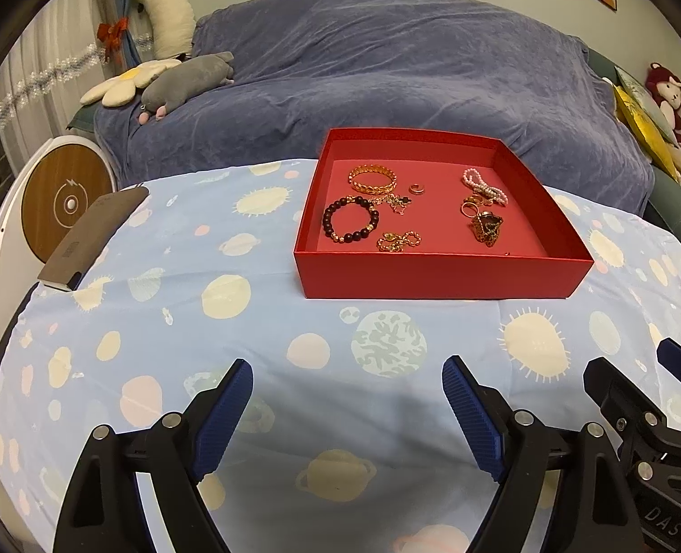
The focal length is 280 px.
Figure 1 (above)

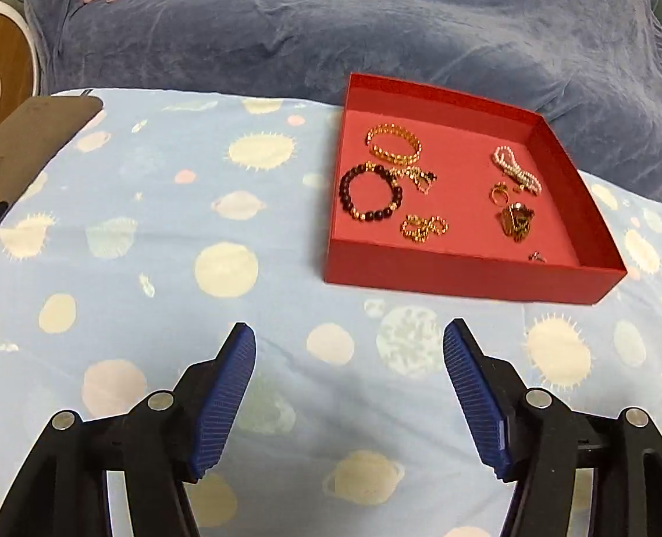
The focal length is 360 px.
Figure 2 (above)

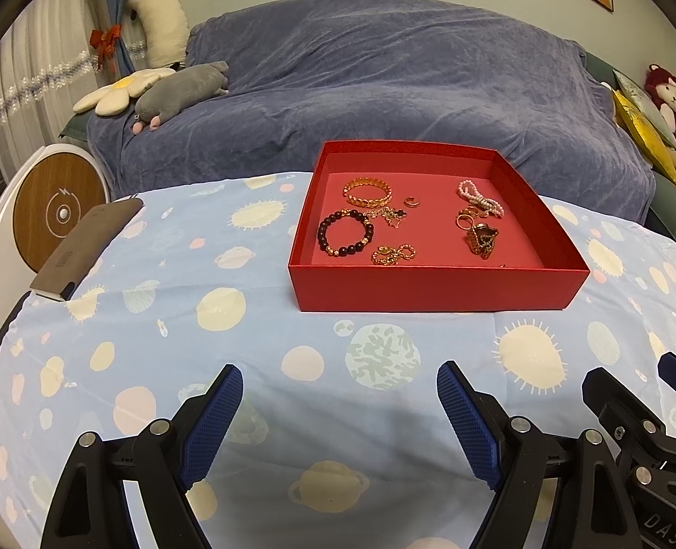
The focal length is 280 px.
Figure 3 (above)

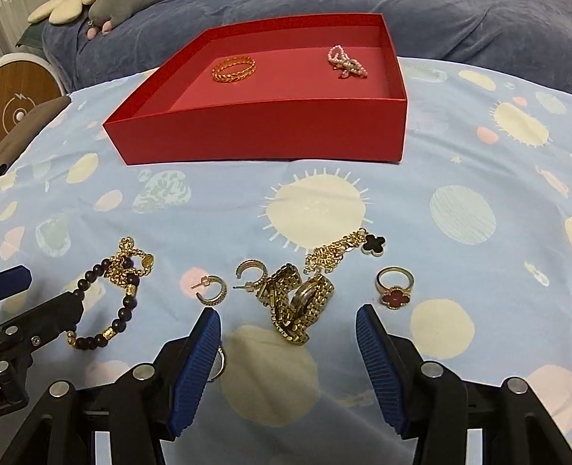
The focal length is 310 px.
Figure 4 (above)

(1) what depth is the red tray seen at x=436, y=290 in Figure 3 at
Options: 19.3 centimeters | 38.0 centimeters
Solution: 19.3 centimeters
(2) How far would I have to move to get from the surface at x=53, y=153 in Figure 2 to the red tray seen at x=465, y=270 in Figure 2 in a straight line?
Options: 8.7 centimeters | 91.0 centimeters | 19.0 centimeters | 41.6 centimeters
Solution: 41.6 centimeters
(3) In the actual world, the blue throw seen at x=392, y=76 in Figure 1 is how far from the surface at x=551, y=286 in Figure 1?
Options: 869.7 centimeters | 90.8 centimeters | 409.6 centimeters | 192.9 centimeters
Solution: 90.8 centimeters
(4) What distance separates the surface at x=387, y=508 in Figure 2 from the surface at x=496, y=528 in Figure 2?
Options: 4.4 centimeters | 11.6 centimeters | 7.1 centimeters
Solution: 7.1 centimeters
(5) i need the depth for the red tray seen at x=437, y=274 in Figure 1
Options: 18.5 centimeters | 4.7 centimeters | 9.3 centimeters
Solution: 18.5 centimeters
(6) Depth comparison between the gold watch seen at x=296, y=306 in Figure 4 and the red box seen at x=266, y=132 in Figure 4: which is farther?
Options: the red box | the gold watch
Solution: the red box
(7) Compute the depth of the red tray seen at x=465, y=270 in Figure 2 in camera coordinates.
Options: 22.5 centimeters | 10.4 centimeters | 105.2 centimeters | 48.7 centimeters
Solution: 22.5 centimeters
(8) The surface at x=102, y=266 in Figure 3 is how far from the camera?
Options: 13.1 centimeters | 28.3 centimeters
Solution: 28.3 centimeters
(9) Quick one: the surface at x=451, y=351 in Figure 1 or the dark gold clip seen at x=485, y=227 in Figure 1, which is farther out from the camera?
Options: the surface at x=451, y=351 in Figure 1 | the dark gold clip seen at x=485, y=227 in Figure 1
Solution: the dark gold clip seen at x=485, y=227 in Figure 1
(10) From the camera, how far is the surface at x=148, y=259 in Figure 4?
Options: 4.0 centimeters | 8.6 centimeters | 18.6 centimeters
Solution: 18.6 centimeters
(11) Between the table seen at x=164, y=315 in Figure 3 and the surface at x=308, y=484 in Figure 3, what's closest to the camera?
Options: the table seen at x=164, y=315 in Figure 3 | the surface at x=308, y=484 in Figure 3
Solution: the surface at x=308, y=484 in Figure 3
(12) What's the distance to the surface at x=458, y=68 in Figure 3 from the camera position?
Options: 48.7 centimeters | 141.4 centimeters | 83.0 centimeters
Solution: 83.0 centimeters
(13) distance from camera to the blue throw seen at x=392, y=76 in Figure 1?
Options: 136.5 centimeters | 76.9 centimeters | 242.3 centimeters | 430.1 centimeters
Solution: 76.9 centimeters
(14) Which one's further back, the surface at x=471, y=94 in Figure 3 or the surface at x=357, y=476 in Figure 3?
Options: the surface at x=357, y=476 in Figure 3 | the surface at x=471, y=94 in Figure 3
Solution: the surface at x=471, y=94 in Figure 3
